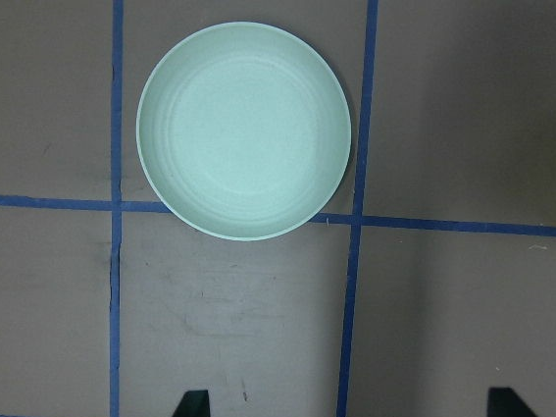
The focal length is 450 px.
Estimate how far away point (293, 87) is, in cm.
43.7
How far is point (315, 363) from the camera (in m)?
0.480
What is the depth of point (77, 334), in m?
0.477
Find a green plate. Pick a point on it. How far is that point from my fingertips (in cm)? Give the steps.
Where the fingertips would meet: at (345, 400), depth ≈ 16.0 cm
Green plate: at (244, 130), depth ≈ 44.3 cm
Ahead = object depth − fingertip depth = 44.3 − 16.0 = 28.3 cm
Right of the fingertips ≈ -7.8 cm
Down from the fingertips ≈ -16.1 cm
Total distance = √(ahead² + right² + down²) = √(28.3² + (-7.8)² + (-16.1)²) = 33.5 cm
